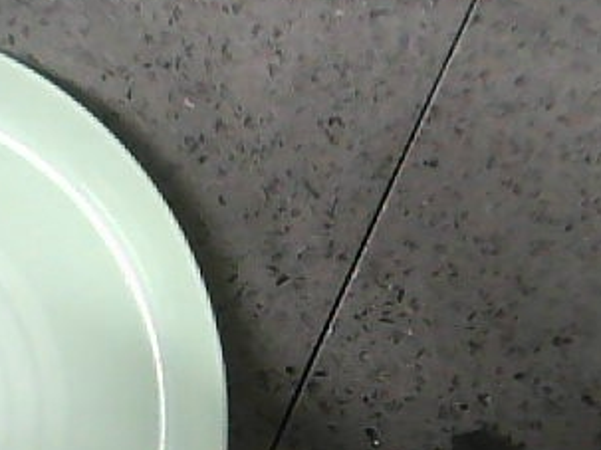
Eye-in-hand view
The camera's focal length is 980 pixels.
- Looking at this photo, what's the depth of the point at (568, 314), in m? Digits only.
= 0.244
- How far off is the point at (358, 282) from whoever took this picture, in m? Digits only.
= 0.239
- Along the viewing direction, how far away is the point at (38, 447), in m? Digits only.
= 0.219
